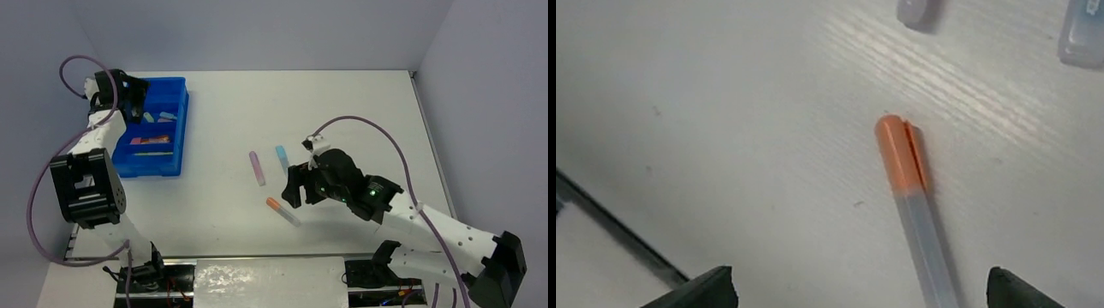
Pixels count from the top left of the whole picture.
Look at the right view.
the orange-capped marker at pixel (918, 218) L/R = right
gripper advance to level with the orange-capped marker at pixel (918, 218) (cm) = 9.1
